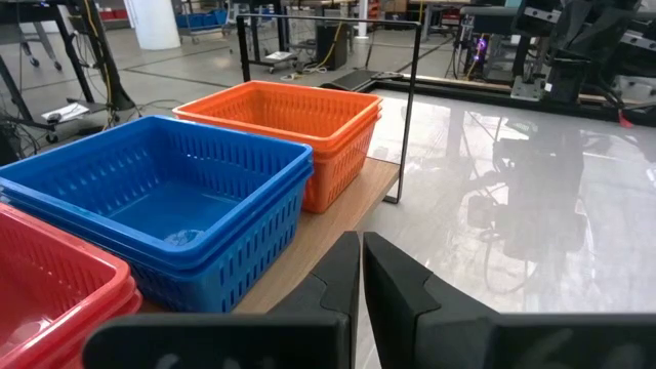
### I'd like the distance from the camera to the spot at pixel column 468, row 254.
Looks like 26.0 cm.

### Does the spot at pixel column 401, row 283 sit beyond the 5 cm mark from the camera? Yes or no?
Yes.

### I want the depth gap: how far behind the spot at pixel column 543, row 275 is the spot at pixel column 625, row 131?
by 16.4 cm

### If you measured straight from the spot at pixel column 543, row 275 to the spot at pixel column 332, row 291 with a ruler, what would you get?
Straight line: 24.0 cm.

